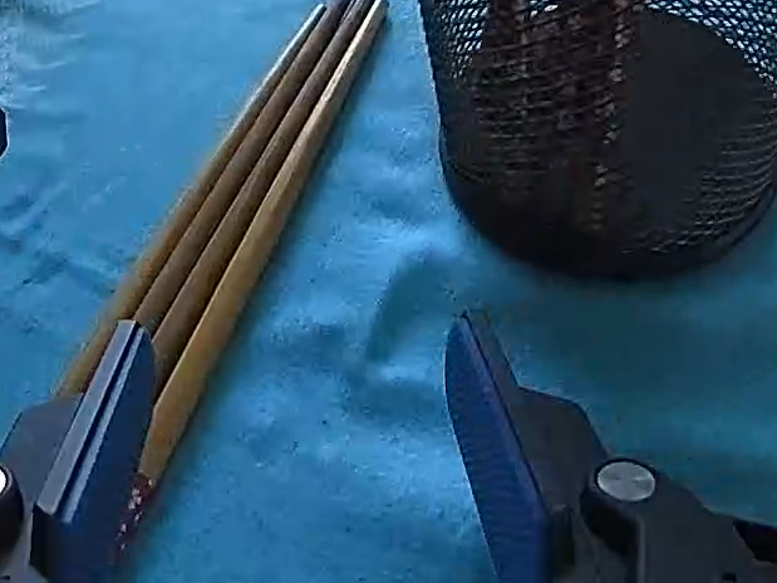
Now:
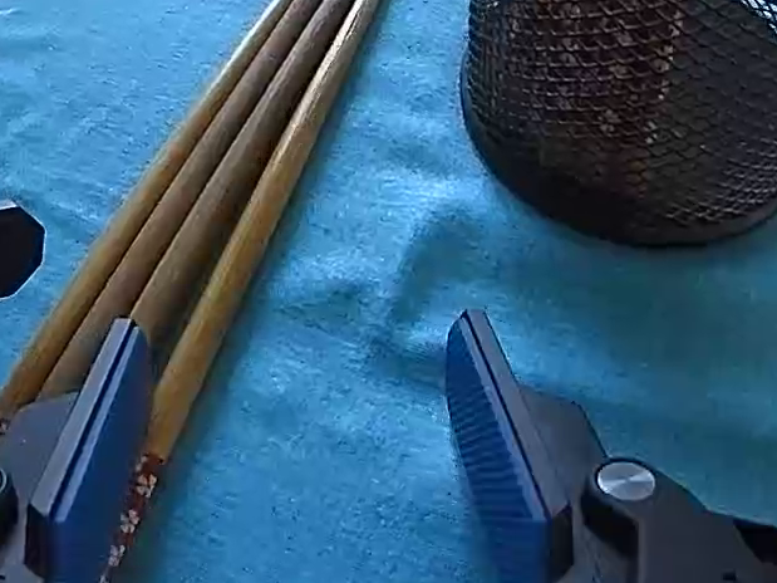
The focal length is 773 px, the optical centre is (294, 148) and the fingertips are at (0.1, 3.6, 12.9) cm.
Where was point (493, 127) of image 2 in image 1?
[463, 177]
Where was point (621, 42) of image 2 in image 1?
[567, 94]
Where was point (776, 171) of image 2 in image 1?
[736, 201]
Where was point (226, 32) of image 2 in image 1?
[231, 98]
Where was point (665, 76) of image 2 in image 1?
[611, 121]
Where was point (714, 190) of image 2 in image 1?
[675, 222]
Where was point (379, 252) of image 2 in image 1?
[357, 297]
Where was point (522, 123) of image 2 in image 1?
[486, 174]
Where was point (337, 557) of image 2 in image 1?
[320, 569]
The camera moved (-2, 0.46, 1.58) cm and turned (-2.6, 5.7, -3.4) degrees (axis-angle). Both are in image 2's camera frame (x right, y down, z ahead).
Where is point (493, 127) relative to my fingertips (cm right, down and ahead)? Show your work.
Same point in image 1: (463, 177)
Lens distortion: small
Corrected for the turn = (463, 177) rotated by (2.6, -5.7, 3.4) degrees = (383, 149)
Disparity in x = 383 - 493 = -110 px
Pixels from centre = 383 - 294 = 89 px
Depth = (focal length × move right - pixels from centre × move ahead) / disparity = (773 × (-2) - 89 × 1.58) / (-110) = (-1546 - 140.62) / (-110) = -1686.62 / (-110) = 15.3 cm
Right of the camera = (x - centre x) × depth / focal length = (493 - 294) × 15.3 / 773 = 3.9 cm
Down from the camera = (y - centre y) × depth / focal length = (127 - 148) × 15.3 / 773 = -0.4 cm
From the fingertips = (right, down, depth) - fingertips = (3.9, -0.4, 15.3) - (0.1, 3.6, 12.9) = (3.8, -4.0, 2.4) cm
Would the fingertips close on that exact spot? no
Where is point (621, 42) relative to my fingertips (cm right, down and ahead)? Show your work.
Same point in image 1: (567, 94)
Lens distortion: too large to triangulate
Depth by eye ≈ 11.1 cm
Right of the camera ≈ 5.1 cm
Down from the camera ≈ -1.6 cm
From the fingertips = (right, down, depth) - fingertips = (5.1, -1.6, 11.1) - (0.1, 3.6, 12.9) = (5.0, -5.2, -1.8) cm
Would the fingertips close on that exact spot? no
